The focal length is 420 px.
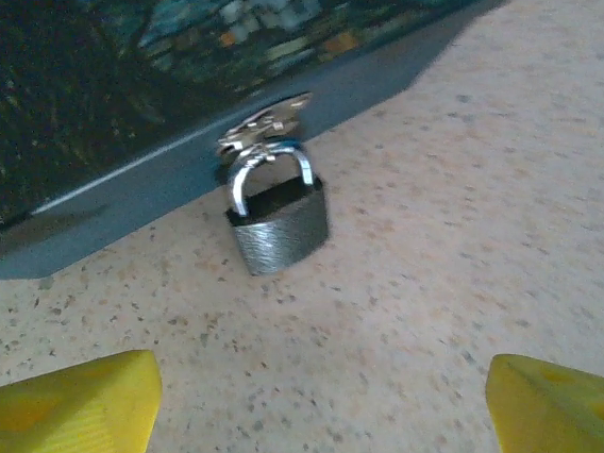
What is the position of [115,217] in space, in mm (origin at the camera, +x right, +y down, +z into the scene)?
(-51, -2, 114)

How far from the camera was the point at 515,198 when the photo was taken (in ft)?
0.559

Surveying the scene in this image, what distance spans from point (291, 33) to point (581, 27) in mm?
176

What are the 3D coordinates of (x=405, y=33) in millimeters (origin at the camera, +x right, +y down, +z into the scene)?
(22, -41, 87)

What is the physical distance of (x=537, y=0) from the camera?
183mm

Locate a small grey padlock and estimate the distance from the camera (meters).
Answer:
[279, 228], 0.127 meters

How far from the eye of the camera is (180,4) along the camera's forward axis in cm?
7.8

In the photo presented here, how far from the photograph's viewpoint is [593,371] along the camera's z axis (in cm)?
16.8

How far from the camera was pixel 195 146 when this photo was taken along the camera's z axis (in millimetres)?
83

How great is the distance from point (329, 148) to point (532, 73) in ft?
0.331

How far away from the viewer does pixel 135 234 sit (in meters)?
0.144

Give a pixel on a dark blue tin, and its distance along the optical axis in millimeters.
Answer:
(136, 108), 75 millimeters

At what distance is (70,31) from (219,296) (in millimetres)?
94

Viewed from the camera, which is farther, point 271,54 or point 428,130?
point 428,130

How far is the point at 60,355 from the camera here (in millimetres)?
137

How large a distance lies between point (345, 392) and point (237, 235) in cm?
7.2

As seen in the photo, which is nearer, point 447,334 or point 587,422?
point 587,422

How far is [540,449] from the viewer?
71 mm

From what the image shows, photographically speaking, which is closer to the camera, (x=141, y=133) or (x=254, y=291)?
(x=141, y=133)
